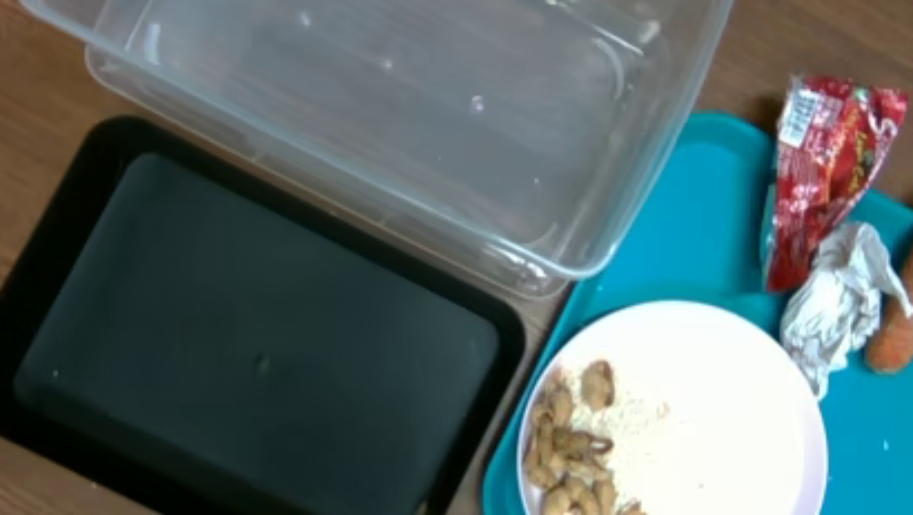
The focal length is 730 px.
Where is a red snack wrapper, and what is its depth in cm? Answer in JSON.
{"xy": [845, 117], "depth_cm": 42.3}
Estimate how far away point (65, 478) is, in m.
0.42
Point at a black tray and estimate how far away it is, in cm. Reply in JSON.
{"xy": [226, 353], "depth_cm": 42.8}
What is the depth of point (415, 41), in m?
0.45
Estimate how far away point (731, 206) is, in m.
0.46
